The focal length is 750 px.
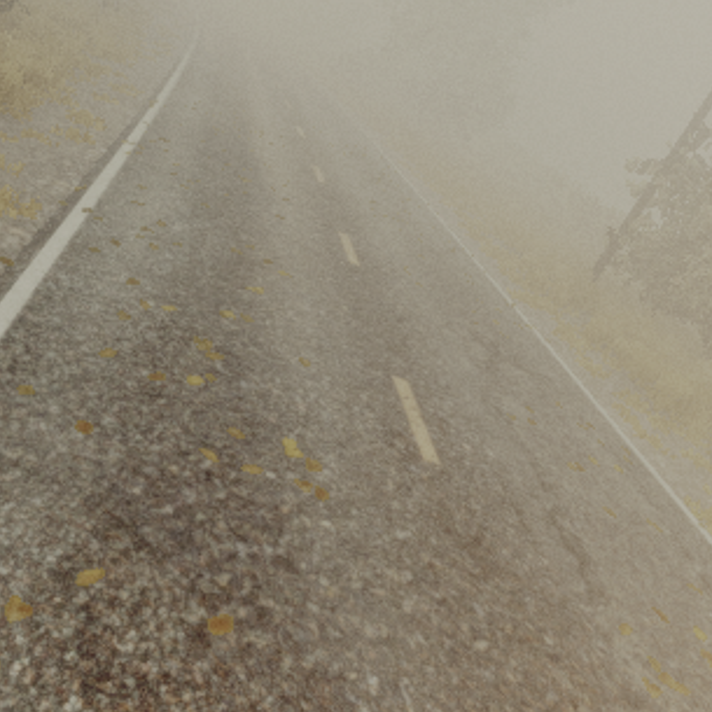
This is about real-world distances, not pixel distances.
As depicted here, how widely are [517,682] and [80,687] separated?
248 centimetres

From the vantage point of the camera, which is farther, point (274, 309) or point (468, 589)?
point (274, 309)

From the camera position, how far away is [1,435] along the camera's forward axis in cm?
453

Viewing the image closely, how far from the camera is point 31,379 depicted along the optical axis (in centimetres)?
514

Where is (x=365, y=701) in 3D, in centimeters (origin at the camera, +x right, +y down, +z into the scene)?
(5, 172, 392)

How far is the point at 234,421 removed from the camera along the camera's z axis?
570 centimetres

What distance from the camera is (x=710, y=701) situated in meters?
5.33

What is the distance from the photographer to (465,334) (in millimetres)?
10331

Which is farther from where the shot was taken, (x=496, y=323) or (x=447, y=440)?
(x=496, y=323)

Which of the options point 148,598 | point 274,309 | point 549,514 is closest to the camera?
point 148,598

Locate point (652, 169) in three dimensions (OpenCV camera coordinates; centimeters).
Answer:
(771, -490, 1902)

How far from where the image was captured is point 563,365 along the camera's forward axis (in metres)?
11.6

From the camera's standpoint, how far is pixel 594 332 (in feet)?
47.2

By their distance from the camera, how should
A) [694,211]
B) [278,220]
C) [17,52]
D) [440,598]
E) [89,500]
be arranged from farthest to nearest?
1. [694,211]
2. [17,52]
3. [278,220]
4. [440,598]
5. [89,500]

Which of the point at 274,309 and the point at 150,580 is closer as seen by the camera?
the point at 150,580

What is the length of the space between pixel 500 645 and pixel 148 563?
2.21 metres

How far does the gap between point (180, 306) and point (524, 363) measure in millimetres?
5338

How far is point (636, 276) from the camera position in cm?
1991

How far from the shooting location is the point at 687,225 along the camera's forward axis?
19.2m

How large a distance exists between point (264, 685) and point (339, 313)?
541 centimetres

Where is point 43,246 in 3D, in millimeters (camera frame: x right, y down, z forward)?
(-3004, -1077, 7129)
